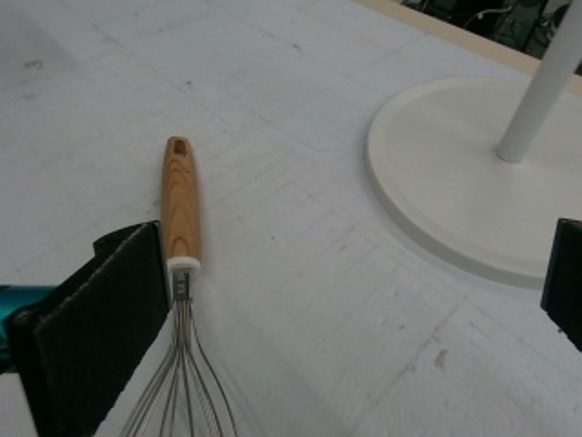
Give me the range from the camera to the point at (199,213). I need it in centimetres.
24.8

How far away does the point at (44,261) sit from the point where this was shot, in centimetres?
24.0

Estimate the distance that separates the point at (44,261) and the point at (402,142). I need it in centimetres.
24.7

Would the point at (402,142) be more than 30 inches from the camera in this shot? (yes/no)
no

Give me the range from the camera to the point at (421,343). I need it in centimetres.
19.9

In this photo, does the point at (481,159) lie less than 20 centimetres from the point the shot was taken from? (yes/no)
no

